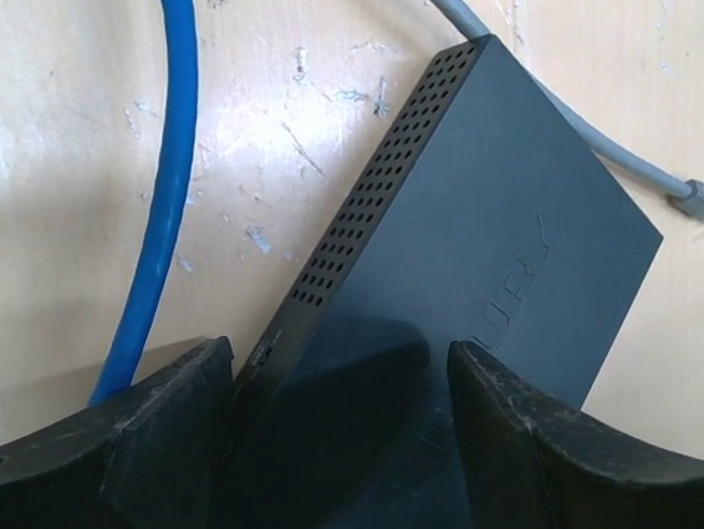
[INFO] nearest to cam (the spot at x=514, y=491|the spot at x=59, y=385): spot at x=514, y=491
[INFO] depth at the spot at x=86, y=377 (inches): 5
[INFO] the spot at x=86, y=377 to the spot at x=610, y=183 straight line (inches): 6
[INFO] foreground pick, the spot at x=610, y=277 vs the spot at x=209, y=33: spot at x=209, y=33
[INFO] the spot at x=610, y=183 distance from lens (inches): 7
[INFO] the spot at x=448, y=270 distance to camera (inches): 6
